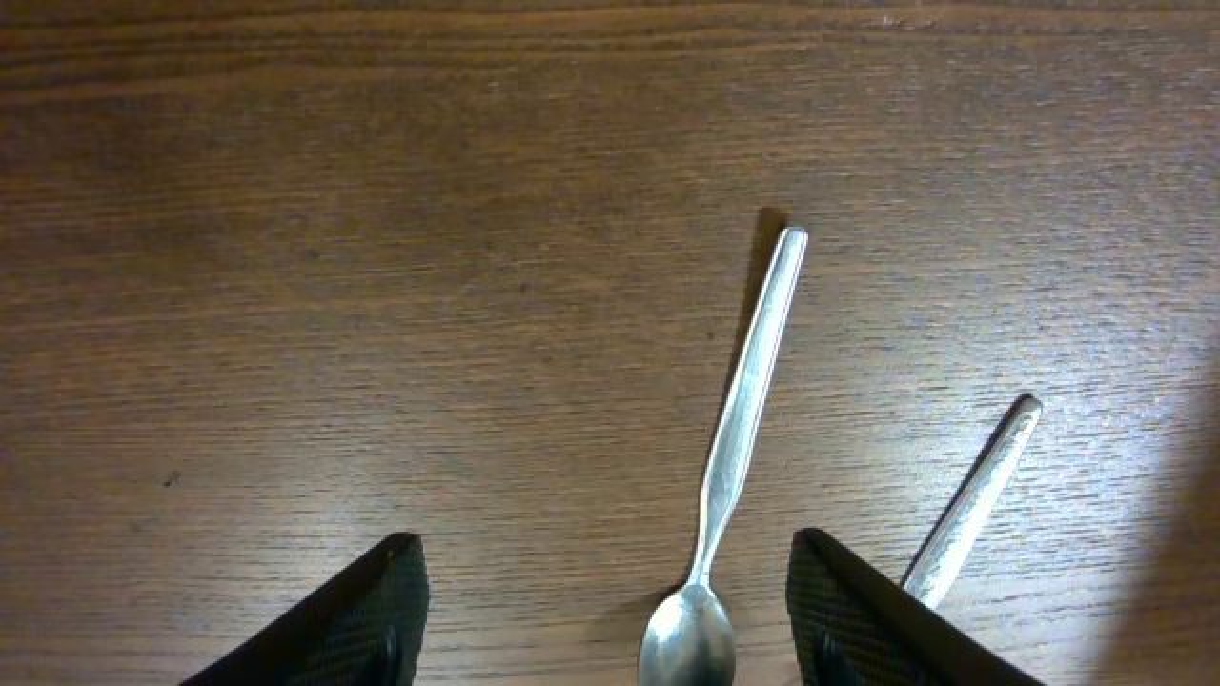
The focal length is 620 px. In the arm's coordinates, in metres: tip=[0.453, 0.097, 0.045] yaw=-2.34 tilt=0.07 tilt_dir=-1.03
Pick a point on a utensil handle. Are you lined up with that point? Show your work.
Utensil handle: pixel (755, 364)
Spot straight below the gripper: (605, 399)
Gap right in the image: about 0.035 m
Gap up in the image: about 0.009 m
Image right, in the arm's axes = (cos(yaw), sin(yaw)) = (cos(-2.34), sin(-2.34)) = (-0.696, -0.718)
Image up, in the arm's axes = (-sin(yaw), cos(yaw)) = (0.718, -0.696)
Move = gap right * image right + gap up * image up = 0.035 * (-0.696, -0.718) + 0.009 * (0.718, -0.696) = (-0.018, -0.031) m
New position = tip + move = (0.453, 0.097) + (-0.018, -0.031) = (0.435, 0.066) m
Distance to move = sqrt((-0.018)^2 + (-0.031)^2) = 0.036 m
Lined up (within 0.02 m)? 0.036 >= 0.02, so no
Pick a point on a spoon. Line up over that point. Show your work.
Spoon: pixel (689, 658)
Spot straight below the gripper: (605, 399)
Gap right in the image: about 0.025 m
Gap up in the image: about -0.087 m
Image right, in the arm's axes = (cos(yaw), sin(yaw)) = (cos(-2.34), sin(-2.34)) = (-0.696, -0.718)
Image up, in the arm's axes = (-sin(yaw), cos(yaw)) = (0.718, -0.696)
Move = gap right * image right + gap up * image up = 0.025 * (-0.696, -0.718) + (-0.087) * (0.718, -0.696) = (-0.080, 0.043) m
New position = tip + move = (0.453, 0.097) + (-0.080, 0.043) = (0.373, 0.140) m
Distance to move = sqrt((-0.080)^2 + 0.043^2) = 0.091 m
Lined up already (within 0.02 m)? 0.091 >= 0.02, so no
